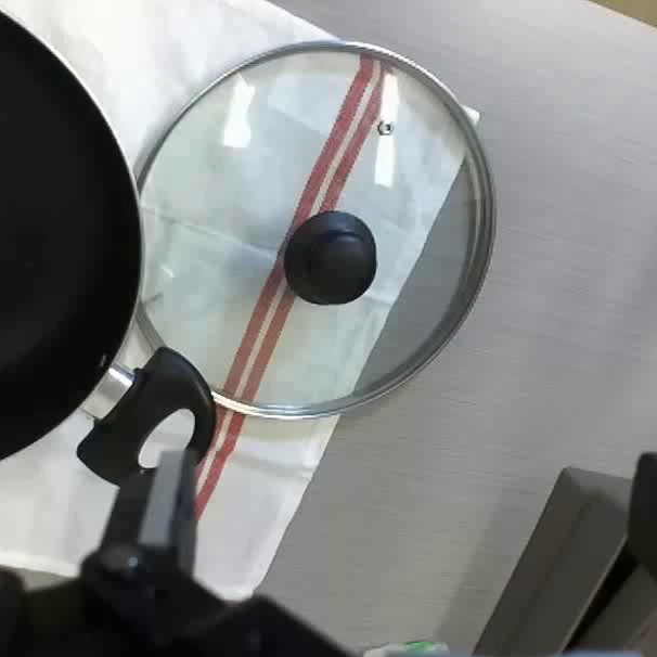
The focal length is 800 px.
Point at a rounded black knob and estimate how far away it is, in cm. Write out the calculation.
Location: (329, 253)
Opposite edges: (329, 211), (329, 304)
Apparent size = 304 - 211 = 93 px
True size: about 5.6 cm
Depth = focal length * true size / apparent size = 800 * 5.6 / 93 = 48.2 cm
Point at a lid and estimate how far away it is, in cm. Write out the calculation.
Location: (314, 175)
Opposite edges: (314, 417), (317, 43)
Apparent size = sqrt((317 - 314)^2 + (417 - 43)^2) = 374 px
True size: about 24.2 cm
Depth = focal length * true size / apparent size = 800 * 24.2 / 374 = 51.8 cm
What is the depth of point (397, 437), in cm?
59.1
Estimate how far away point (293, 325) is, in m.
0.537
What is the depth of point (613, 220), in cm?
55.8
